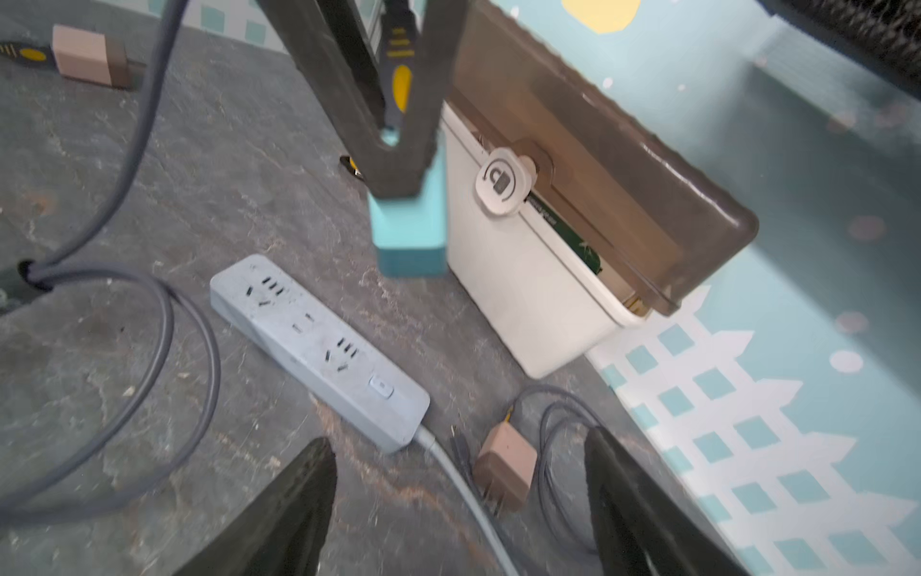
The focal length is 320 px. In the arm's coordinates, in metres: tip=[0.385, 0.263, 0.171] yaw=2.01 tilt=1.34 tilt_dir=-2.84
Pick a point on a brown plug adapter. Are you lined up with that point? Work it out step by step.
Brown plug adapter: at (505, 471)
Spot straight below the gripper: (318, 558)
Offset right in the picture: about 0.119 m
Offset up in the picture: about 0.056 m
Picture right, in the arm's axes = (cos(yaw), sin(yaw)) = (cos(2.01), sin(2.01)) = (-0.425, 0.905)
Picture up, in the arm's axes = (-sin(yaw), cos(yaw)) = (-0.905, -0.425)
Move = offset right * picture right + offset up * picture up = 0.119 * (-0.425, 0.905) + 0.056 * (-0.905, -0.425) = (-0.101, 0.084) m
New position = tip + move = (0.385, 0.263) + (-0.101, 0.084) = (0.284, 0.347) m
Length of the move = sqrt((-0.101)^2 + 0.084^2) = 0.131 m
Lined up (within 0.02 m)? 0.131 >= 0.02, so no
